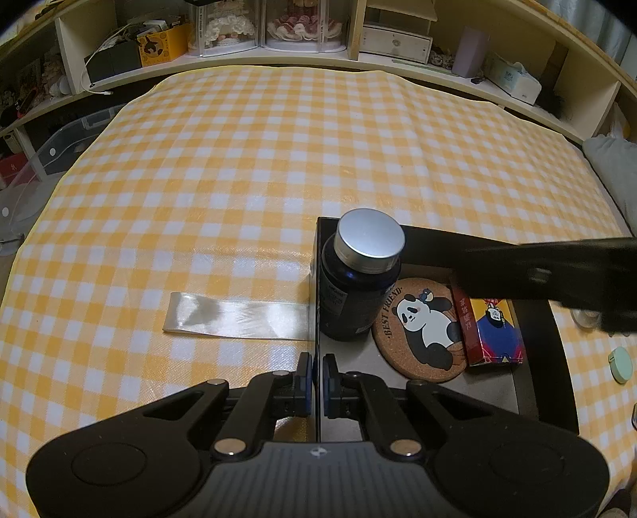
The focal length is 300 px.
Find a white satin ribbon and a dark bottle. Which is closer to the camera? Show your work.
White satin ribbon: at (191, 313), depth ≈ 22.5 cm
Dark bottle: at (359, 258), depth ≈ 16.2 cm
Depths: 16.2 < 22.5
Closer to the camera: dark bottle
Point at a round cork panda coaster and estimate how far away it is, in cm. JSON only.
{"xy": [417, 331], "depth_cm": 23.7}
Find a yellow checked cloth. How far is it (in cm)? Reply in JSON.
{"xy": [204, 189], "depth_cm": 29.4}
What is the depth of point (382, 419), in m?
0.07
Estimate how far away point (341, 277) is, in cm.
17.7
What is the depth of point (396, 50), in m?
0.50
